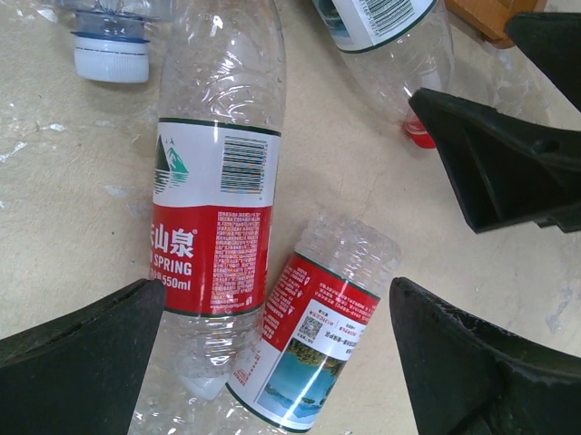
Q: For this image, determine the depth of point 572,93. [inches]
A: Somewhere near 8.6 inches.
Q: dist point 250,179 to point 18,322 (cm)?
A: 14.6 centimetres or so.
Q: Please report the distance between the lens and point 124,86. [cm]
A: Roughly 20.8 centimetres from the viewpoint.
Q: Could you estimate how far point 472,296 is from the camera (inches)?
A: It's about 14.5 inches away.
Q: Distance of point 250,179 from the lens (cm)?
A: It's 18.3 centimetres away.
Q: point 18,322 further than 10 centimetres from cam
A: yes
